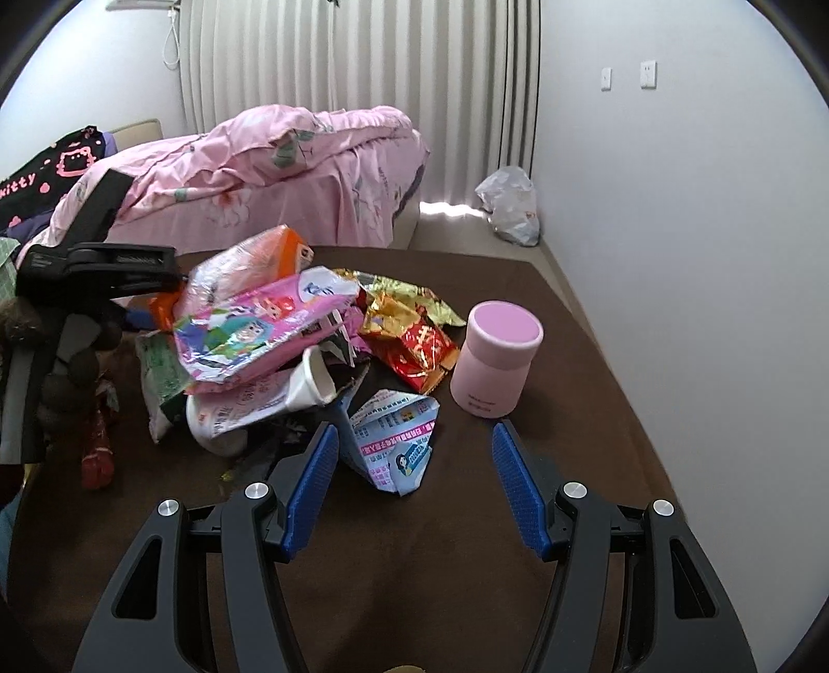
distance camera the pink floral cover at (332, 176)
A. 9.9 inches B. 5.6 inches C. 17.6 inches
C
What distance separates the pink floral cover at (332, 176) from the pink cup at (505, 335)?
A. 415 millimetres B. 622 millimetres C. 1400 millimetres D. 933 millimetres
A
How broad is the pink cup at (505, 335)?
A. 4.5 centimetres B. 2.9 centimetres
A
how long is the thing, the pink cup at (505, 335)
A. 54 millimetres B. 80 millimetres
B
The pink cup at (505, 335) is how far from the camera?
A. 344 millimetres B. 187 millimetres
B
